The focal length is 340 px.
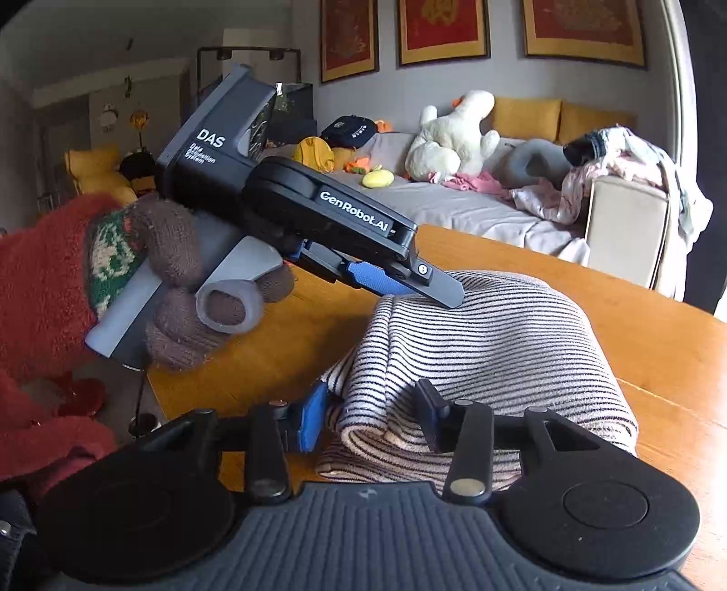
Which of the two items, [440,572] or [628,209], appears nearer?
[440,572]

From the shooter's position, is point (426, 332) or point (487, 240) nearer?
point (426, 332)

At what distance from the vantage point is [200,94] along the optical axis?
2.15 meters

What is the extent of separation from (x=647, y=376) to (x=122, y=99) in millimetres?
5799

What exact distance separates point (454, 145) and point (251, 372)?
160.1 centimetres

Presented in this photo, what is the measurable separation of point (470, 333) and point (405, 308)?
0.04 meters

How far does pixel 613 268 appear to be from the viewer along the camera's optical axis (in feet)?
2.50

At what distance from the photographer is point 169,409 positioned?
217 mm

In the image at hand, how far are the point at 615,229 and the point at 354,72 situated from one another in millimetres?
2298

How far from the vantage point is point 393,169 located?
1.94 metres

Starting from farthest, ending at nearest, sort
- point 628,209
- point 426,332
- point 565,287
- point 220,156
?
1. point 628,209
2. point 565,287
3. point 426,332
4. point 220,156

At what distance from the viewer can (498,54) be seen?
1402 millimetres

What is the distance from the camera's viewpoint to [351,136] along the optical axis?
2006mm

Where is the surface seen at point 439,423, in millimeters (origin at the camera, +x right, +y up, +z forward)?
(22, -34, 97)

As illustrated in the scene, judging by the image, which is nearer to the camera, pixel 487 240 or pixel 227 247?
pixel 227 247

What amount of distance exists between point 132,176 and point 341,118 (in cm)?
230.2

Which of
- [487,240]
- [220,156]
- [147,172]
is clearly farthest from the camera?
[147,172]

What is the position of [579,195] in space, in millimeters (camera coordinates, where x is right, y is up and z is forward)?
(633, 341, 832)

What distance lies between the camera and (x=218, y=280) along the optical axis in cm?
15.5

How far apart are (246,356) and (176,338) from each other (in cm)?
12.3

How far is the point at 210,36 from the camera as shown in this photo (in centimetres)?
287.7

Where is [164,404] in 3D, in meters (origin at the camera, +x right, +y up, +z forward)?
(-0.156, -0.073, 0.221)

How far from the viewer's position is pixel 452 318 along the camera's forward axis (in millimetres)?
194
